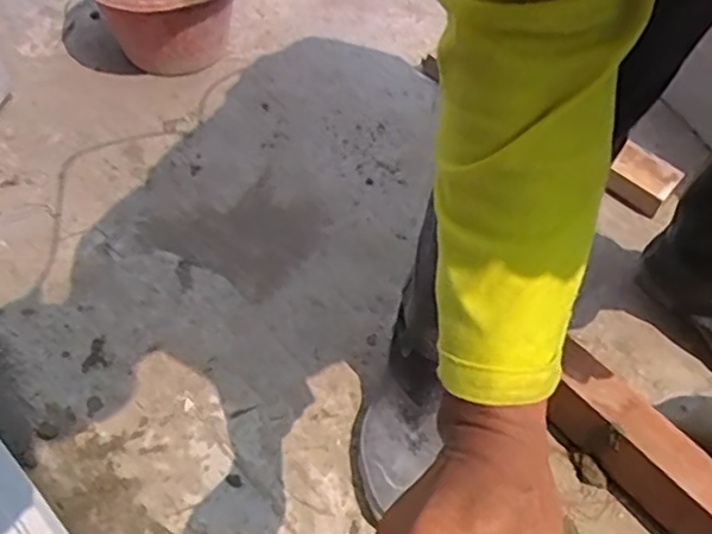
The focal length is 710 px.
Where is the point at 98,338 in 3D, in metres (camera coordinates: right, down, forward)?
(-0.296, 0.082, 0.801)

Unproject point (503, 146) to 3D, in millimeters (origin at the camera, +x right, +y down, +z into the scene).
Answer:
(67, -55, 325)

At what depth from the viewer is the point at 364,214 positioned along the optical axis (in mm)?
910

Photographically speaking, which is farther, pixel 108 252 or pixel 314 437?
pixel 108 252

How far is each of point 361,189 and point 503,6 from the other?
2.101ft

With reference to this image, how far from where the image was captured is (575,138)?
33.3 cm

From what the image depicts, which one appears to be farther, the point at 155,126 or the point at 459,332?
the point at 155,126

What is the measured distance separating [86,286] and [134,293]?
63mm

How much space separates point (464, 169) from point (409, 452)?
16.09 inches

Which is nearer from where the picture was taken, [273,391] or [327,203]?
[273,391]

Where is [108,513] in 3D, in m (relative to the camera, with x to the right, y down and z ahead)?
(-0.242, 0.240, 0.688)

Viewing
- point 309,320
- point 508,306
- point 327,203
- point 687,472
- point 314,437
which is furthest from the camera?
point 327,203

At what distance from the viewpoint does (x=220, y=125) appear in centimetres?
99.6

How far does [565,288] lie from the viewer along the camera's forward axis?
14.04 inches

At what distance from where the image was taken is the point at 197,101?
1.016 m

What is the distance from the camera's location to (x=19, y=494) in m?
0.478

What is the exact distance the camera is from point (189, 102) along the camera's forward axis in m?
1.014

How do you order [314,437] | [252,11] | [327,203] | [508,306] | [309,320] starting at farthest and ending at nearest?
[252,11]
[327,203]
[309,320]
[314,437]
[508,306]

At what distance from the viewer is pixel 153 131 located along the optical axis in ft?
3.239

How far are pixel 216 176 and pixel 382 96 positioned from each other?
273mm

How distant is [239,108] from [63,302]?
37.5cm

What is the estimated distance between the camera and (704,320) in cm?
78.9

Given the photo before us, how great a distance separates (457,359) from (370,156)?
64.5 cm
